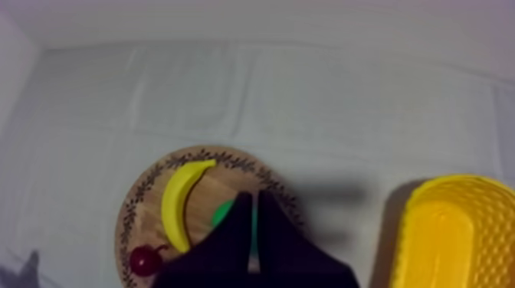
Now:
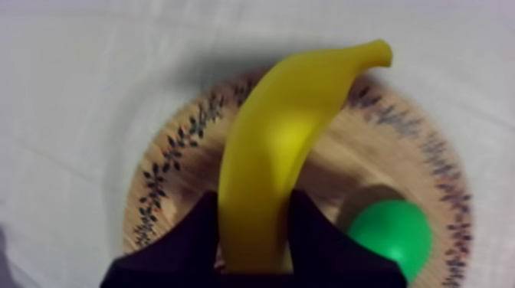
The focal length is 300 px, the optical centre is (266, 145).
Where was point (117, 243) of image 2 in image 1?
[111, 247]
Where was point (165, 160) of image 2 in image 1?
[136, 197]
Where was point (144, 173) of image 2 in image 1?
[126, 205]
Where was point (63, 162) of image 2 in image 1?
[84, 205]
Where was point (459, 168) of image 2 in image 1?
[283, 183]
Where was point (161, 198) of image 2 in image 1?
[134, 217]
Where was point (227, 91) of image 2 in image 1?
[163, 163]
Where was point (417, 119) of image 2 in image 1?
[252, 162]
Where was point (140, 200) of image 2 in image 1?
[124, 218]
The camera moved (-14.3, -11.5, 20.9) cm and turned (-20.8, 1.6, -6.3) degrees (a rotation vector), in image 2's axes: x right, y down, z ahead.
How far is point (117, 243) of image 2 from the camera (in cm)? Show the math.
In image 1: (111, 247)
Lens distortion: too large to triangulate
Estimated depth ≈ 24.9 cm
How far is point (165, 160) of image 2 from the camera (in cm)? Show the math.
In image 1: (136, 197)
Lens distortion: too large to triangulate
Estimated depth ≈ 23.6 cm
